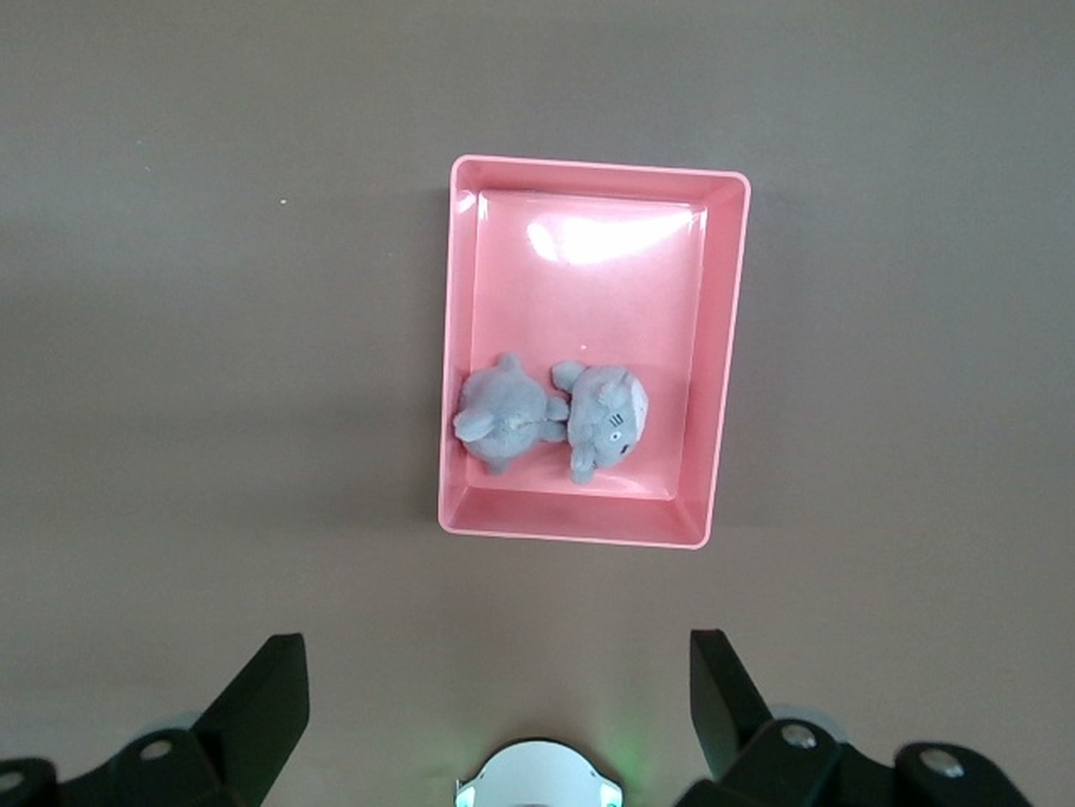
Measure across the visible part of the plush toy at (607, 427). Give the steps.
Actual span ≈ 8.9 cm
Edges: (595, 367), (614, 463)
Span in the image = sqrt((614 - 595)^2 + (463 - 367)^2) = 98 px
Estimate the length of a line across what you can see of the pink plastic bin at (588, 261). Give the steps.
Actual span ≈ 24.5 cm
Edges: (445, 343), (730, 362)
Span in the image = sqrt((730 - 445)^2 + (362 - 343)^2) = 286 px
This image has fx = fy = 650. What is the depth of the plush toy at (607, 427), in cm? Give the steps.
Distance from the camera = focal length * actual span / span in the image = 650 * 8.9 / 98 = 59.0 cm
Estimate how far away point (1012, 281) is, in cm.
62.1
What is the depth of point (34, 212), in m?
0.630
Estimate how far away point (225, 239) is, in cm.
63.1
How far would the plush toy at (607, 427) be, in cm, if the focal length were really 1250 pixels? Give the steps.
Distance from the camera = focal length * actual span / span in the image = 1250 * 8.9 / 98 = 113.5 cm
